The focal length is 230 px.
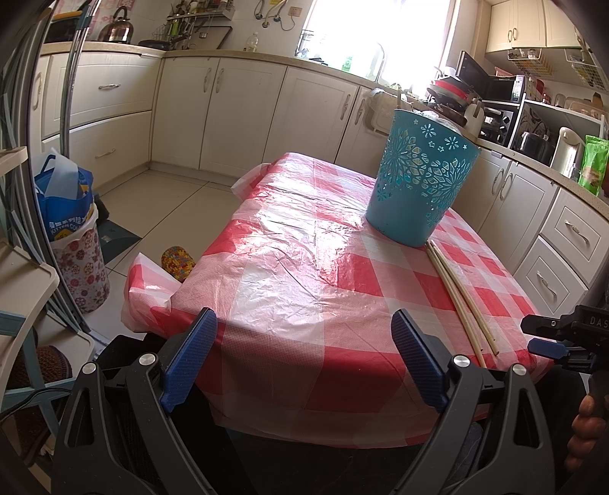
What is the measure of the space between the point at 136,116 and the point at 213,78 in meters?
0.47

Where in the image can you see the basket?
[418,182]

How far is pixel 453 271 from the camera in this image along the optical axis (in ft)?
0.84

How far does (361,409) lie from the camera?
0.414 ft

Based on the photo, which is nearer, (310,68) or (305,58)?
(310,68)

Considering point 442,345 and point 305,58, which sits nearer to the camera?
point 442,345

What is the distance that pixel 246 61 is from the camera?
34.65 inches

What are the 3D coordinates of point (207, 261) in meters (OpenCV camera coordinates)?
(-0.066, 0.009, 0.153)

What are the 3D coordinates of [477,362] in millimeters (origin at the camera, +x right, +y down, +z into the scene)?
(145, 96, 137)

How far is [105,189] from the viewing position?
86.7 centimetres

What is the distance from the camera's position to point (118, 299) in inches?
20.20

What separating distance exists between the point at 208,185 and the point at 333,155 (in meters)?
0.72

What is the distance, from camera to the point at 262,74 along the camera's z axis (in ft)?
3.03

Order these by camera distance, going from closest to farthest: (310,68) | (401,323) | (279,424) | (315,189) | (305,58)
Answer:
(401,323)
(279,424)
(315,189)
(310,68)
(305,58)

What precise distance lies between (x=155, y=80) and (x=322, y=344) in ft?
4.99

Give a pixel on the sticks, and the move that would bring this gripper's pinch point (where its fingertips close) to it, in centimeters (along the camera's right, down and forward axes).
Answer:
(455, 293), offset (16.4, 1.5, 8.1)

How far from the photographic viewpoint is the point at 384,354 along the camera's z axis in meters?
0.13

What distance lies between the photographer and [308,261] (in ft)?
0.62

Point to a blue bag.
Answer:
[63,208]

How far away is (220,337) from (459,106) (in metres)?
1.71
